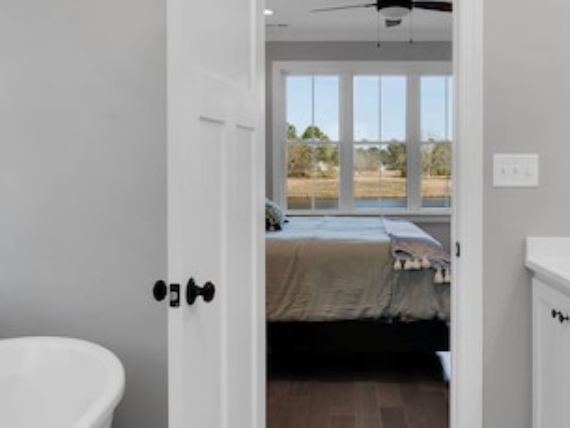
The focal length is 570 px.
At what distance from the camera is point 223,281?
1.66m

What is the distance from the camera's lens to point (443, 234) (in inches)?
232

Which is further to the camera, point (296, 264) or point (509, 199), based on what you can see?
point (296, 264)

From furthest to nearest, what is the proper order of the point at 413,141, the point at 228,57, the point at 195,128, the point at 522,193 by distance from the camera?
the point at 413,141 → the point at 522,193 → the point at 228,57 → the point at 195,128

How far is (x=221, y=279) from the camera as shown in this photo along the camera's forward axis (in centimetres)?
165

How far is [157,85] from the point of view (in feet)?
6.89

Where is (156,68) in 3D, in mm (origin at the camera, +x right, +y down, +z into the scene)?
(-457, -534, 2091)

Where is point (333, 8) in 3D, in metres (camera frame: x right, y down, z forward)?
(0.41, -1.71, 4.58)

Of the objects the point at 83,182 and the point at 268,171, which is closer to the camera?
the point at 83,182

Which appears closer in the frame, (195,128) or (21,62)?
(195,128)

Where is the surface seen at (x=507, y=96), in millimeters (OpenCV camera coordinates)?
(827, -437, 1990)

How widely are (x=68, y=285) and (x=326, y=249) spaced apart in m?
1.61

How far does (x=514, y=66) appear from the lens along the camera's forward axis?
197cm

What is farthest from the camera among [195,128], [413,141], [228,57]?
[413,141]

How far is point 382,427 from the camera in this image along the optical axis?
2.67m

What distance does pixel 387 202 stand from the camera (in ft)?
19.6

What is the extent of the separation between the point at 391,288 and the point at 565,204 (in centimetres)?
145

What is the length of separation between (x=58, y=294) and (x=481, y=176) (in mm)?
1615

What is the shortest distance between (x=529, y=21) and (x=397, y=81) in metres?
4.00

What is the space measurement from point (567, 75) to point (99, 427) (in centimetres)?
188

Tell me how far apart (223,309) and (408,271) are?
1.88 meters

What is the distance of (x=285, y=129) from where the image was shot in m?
5.99

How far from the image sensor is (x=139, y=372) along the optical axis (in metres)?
2.21
